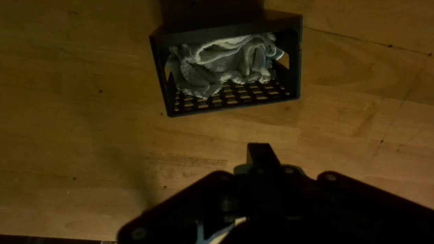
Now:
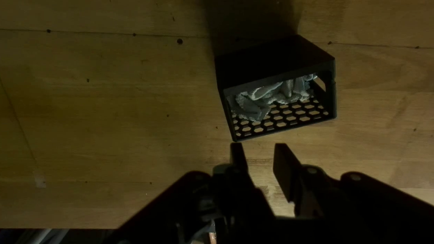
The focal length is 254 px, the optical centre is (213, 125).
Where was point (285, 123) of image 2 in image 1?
[237, 101]
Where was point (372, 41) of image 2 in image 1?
[345, 31]
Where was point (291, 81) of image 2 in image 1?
[249, 54]
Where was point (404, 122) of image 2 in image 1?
[371, 131]
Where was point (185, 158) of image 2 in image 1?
[120, 150]
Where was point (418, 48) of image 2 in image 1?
[391, 46]
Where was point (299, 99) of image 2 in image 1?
[258, 80]
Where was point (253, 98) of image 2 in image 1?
[198, 60]
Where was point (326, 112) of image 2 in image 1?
[288, 93]
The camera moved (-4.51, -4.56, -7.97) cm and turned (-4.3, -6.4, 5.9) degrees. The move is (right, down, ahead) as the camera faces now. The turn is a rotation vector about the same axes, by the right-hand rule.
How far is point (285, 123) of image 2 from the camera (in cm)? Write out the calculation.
Same point in image 1: (237, 101)
Lens distortion: small
Without the rotation = (237, 101) rotated by (4.3, 6.4, -5.9) degrees = (263, 77)
Parallax in y = 77 - 123 = -46 px
Pixels from centre = 77 - 125 = -48 px
Depth = (focal length * move down - pixels from centre * move ahead) / parallax = (254 * (-4.56) - (-48) * (-7.97)) / (-46) = (-1158.24 - 382.56) / (-46) = -1540.8 / (-46) = 33.5 cm
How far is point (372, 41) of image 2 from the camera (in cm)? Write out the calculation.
Same point in image 1: (345, 31)
Lens distortion: small
Without the rotation = (345, 31) rotated by (4.3, 6.4, -5.9) degrees = (376, -15)
Parallax in y = -15 - 41 = -56 px
Pixels from centre = -15 - 125 = -140 px
Depth = (focal length * move down - pixels from centre * move ahead) / parallax = (254 * (-4.56) - (-140) * (-7.97)) / (-56) = (-1158.24 - 1115.8) / (-56) = -2274.04 / (-56) = 40.6 cm
